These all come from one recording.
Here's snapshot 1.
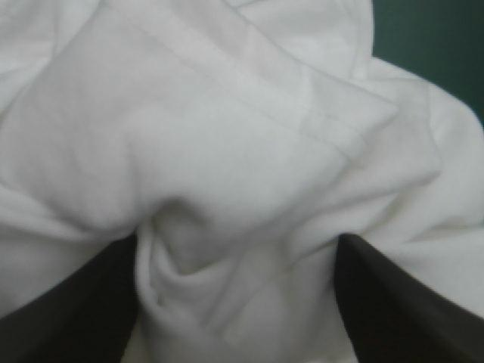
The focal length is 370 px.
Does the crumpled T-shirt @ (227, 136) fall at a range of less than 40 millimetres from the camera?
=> nope
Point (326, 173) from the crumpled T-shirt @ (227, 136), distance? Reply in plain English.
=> Going straight from point (326, 173) to the crumpled T-shirt @ (227, 136) covers 30 millimetres.
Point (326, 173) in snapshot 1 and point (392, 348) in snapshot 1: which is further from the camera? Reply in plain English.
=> Looking at point (326, 173) in snapshot 1 and point (392, 348) in snapshot 1, the one further back is point (326, 173) in snapshot 1.
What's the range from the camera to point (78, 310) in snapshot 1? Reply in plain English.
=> Along the camera's viewing axis, point (78, 310) in snapshot 1 is 76 millimetres out.
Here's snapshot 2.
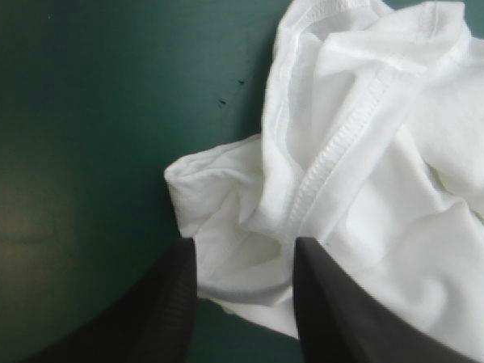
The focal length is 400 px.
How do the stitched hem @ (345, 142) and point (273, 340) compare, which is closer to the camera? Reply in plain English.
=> When the stitched hem @ (345, 142) and point (273, 340) are compared by distance to the camera, the closer is the stitched hem @ (345, 142).
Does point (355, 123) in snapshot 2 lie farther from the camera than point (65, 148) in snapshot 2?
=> nope
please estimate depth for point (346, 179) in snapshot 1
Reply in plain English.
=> Relative to the camera, point (346, 179) in snapshot 1 sits at a depth of 116 millimetres.
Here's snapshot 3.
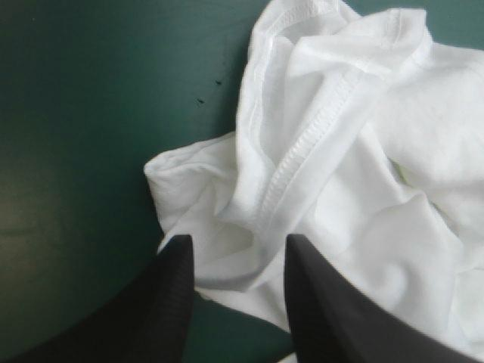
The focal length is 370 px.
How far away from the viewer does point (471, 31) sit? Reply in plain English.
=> Seen from the camera, point (471, 31) lies at a depth of 216 millimetres.
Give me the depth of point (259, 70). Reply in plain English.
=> Point (259, 70) has a depth from the camera of 184 millimetres.
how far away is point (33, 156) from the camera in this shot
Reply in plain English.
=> Point (33, 156) is at a depth of 179 millimetres.
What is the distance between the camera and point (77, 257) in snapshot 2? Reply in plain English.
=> Judging by eye, point (77, 257) in snapshot 2 is 188 millimetres from the camera.
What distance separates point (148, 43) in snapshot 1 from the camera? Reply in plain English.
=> The picture puts point (148, 43) in snapshot 1 at a depth of 105 millimetres.
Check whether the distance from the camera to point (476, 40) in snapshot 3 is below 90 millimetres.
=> nope
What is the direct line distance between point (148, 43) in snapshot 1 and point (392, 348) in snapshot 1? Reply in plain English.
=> Point (392, 348) in snapshot 1 lies at a distance from point (148, 43) in snapshot 1 of about 97 millimetres.
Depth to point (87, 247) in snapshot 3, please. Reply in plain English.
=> Along the camera's viewing axis, point (87, 247) in snapshot 3 is 184 millimetres out.
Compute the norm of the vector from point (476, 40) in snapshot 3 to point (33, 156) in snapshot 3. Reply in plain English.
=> The straight-line distance between point (476, 40) in snapshot 3 and point (33, 156) in snapshot 3 is 246 millimetres.
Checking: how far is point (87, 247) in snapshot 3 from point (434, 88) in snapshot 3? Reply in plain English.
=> The estimated distance from point (434, 88) in snapshot 3 to point (87, 247) in snapshot 3 is 179 millimetres.
